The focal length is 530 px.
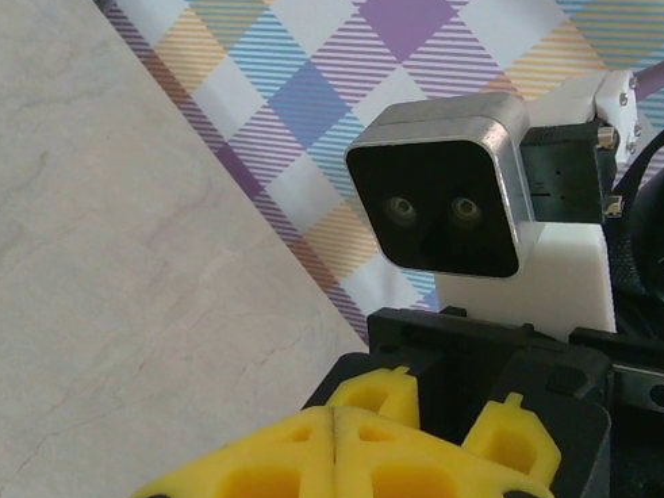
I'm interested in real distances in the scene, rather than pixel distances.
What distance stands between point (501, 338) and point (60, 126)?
1.694ft

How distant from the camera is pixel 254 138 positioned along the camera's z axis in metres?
0.76

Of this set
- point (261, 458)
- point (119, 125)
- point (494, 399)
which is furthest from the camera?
point (119, 125)

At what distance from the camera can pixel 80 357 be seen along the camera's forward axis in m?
0.40

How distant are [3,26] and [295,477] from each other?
2.094ft

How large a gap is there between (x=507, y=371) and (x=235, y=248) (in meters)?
0.52

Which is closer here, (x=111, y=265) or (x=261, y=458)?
(x=261, y=458)

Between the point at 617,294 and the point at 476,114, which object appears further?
the point at 617,294

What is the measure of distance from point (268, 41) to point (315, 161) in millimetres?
175

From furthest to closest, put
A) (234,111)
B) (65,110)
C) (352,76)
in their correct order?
(234,111) → (352,76) → (65,110)

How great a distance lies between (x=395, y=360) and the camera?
0.15m

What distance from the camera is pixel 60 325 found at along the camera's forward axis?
40.6 centimetres

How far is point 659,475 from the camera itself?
13.0cm

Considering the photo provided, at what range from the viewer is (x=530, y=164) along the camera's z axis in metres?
0.12

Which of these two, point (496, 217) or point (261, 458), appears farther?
point (496, 217)

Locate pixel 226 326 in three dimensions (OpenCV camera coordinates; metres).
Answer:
(-0.107, 0.079, 0.541)

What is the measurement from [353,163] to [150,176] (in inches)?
19.41

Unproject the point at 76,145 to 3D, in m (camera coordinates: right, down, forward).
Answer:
(-0.256, -0.104, 0.527)

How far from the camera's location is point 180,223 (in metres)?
0.58

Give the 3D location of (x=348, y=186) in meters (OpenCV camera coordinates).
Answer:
(0.023, -0.088, 0.738)

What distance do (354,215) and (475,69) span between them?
0.813 feet

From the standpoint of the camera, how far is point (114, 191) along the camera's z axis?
1.739 feet

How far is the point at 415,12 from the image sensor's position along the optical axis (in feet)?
2.10
